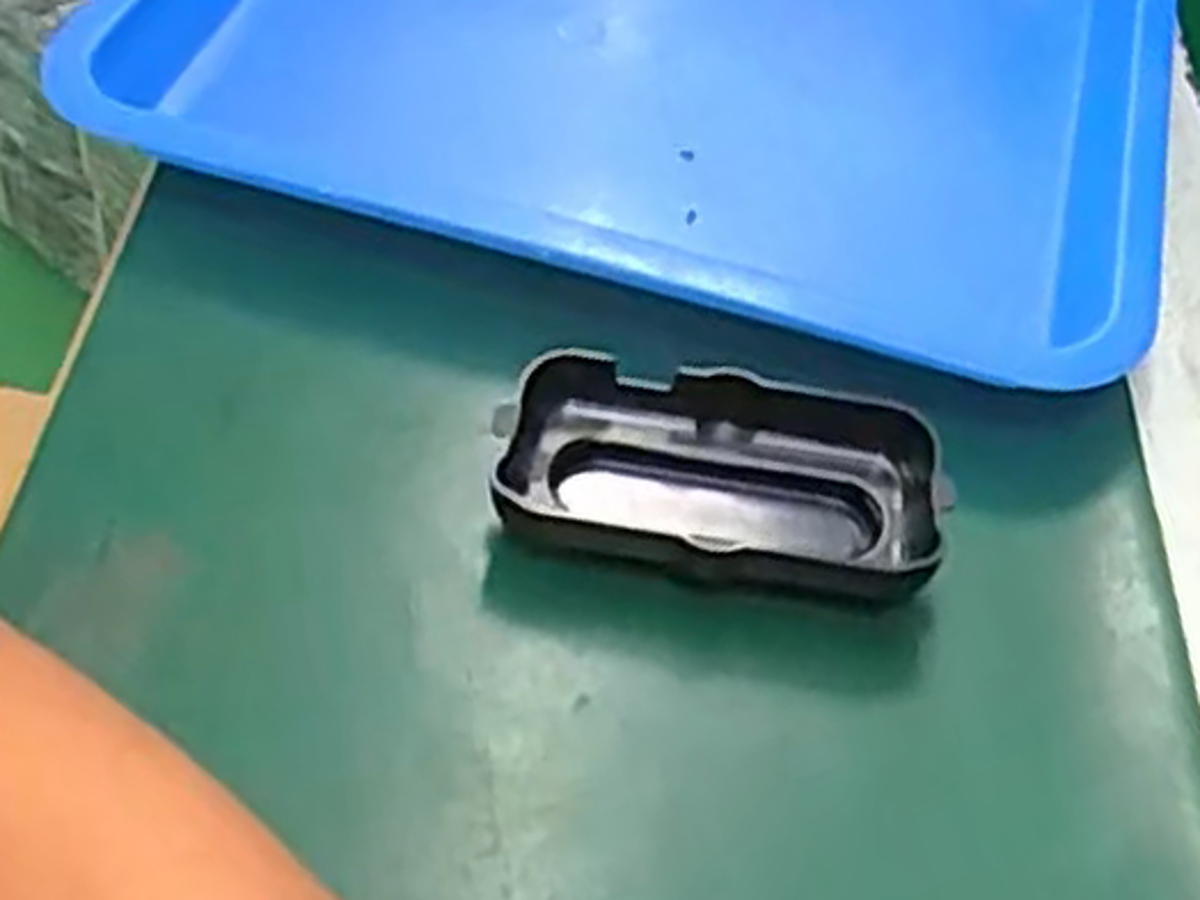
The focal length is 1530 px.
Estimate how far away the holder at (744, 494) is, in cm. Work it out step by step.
Edges: (499, 451), (943, 509)
True size ≈ 11.4 cm
Size in the image = √((943 - 499)² + (509 - 451)²) = 448 px
Distance from the camera = focal length · true size / size in the image = 1530 · 11.4 / 448 = 38.9 cm
